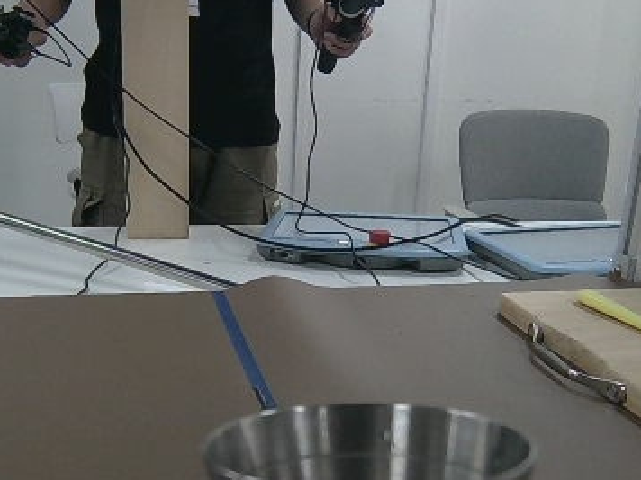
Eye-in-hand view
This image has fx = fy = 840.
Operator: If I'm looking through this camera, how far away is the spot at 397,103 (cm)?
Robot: 274
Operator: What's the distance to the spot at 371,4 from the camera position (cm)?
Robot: 132
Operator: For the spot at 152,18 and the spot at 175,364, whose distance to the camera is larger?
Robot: spot at 152,18
